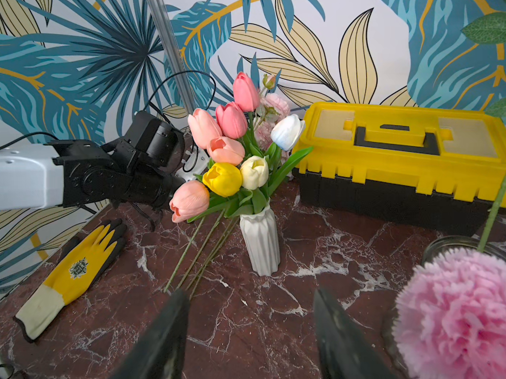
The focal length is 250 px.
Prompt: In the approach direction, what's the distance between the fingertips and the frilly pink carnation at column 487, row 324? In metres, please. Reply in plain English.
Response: That'd be 0.007 m.

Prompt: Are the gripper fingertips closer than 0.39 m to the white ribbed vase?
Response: Yes.

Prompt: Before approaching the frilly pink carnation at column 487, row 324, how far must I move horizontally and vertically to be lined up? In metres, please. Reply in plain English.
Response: Move 0.107 m right and 0.024 m down to align with the frilly pink carnation at column 487, row 324.

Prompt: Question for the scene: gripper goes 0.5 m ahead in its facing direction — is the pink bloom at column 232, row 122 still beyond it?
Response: No.

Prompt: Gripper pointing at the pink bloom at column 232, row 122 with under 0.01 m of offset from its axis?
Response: No.

